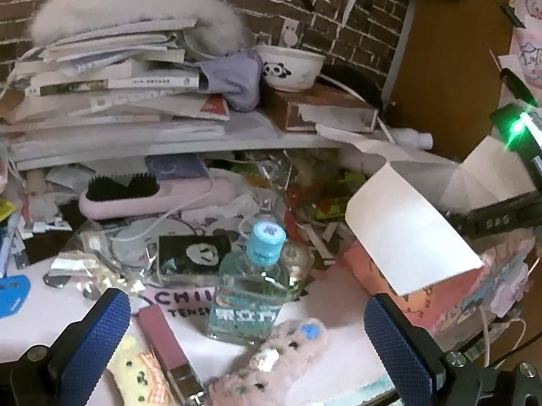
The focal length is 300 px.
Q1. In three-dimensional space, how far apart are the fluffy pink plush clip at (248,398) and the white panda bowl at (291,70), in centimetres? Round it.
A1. About 40 cm

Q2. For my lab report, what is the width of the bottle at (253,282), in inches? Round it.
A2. About 2 in

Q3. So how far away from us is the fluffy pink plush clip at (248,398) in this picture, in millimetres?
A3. About 158 mm

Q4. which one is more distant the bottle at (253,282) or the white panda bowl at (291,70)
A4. The white panda bowl

